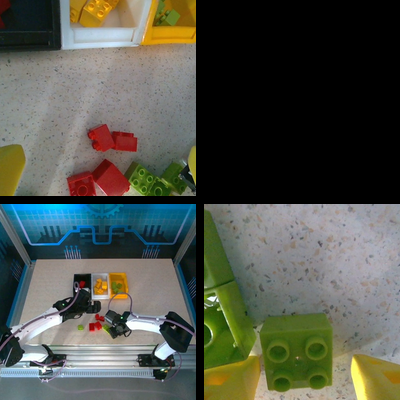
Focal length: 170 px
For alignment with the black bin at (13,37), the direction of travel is left.
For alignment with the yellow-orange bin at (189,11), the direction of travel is right.
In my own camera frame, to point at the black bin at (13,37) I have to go up.
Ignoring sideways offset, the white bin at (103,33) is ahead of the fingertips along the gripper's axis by 17.7 cm.
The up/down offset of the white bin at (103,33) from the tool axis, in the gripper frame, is 4.1 cm up.
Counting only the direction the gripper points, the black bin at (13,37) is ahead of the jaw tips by 13.8 cm.
